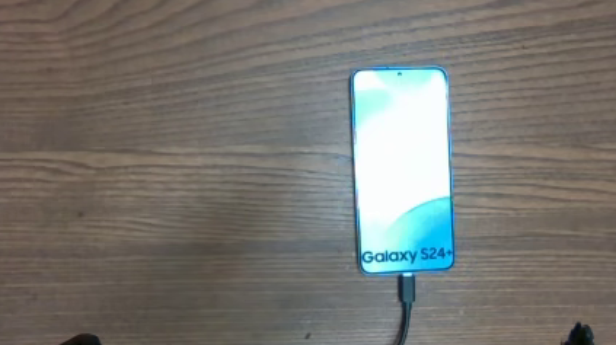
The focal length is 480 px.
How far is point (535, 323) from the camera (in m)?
0.381
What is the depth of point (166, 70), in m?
0.353
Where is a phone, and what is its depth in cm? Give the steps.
Pixel: (401, 109)
Opposite edges: (398, 67), (407, 272)
Size in the image = √((407 − 398)² + (272 − 67)²) = 205 px
Actual size ≈ 15.7 cm
Depth = focal length × actual size / size in the image = 480 × 15.7 / 205 = 36.8 cm
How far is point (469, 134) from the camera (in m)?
0.376
